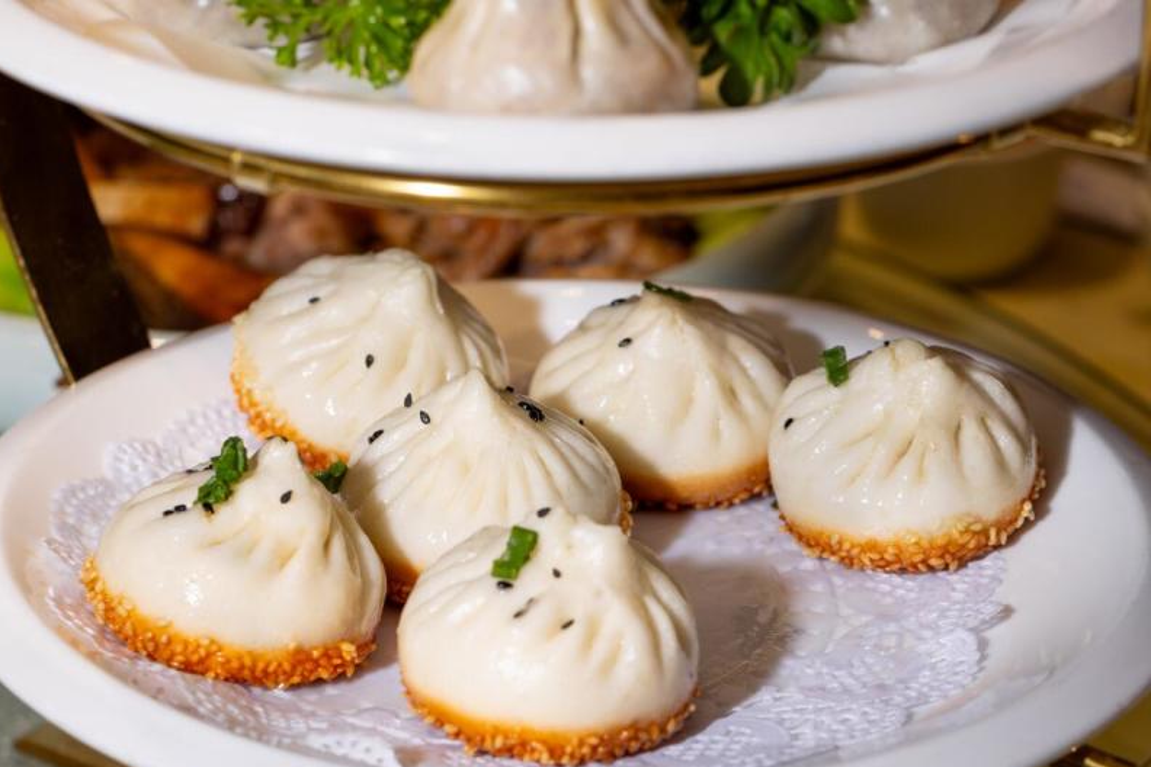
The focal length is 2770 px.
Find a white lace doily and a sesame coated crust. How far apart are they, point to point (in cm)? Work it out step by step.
White lace doily: pixel (731, 573), depth ~ 55.5 cm
Sesame coated crust: pixel (217, 651), depth ~ 50.6 cm
Difference across the image ~ 10.0 cm
Depth difference = 55.5 - 50.6 = 4.9 cm
Total distance = sqrt(difference across the image**2 + depth difference**2) = sqrt(10.0**2 + 4.9**2) = 11.1 cm
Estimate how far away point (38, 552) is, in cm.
52.7
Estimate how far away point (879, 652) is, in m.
0.521
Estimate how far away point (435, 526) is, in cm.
53.7
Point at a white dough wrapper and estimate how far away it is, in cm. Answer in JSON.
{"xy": [246, 561], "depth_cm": 50.9}
